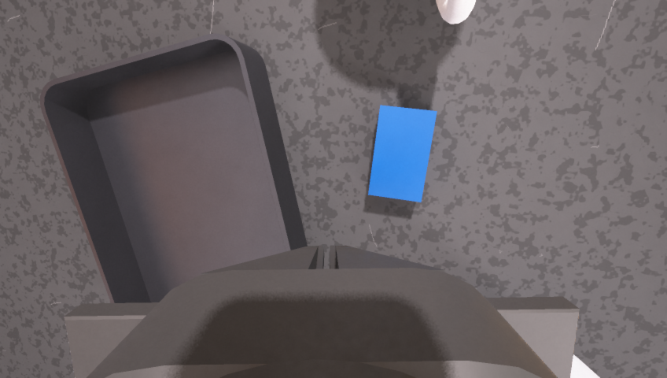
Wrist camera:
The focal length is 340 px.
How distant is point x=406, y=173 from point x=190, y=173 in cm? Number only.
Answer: 13.4
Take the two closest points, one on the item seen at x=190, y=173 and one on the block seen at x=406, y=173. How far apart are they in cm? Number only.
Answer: 4.6
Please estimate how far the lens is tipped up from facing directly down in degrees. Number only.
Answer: 16
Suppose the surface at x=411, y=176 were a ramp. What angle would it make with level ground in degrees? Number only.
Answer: 0
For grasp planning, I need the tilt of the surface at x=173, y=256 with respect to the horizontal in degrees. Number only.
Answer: 0
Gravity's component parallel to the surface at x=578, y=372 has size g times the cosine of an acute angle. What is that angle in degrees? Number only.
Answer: 5
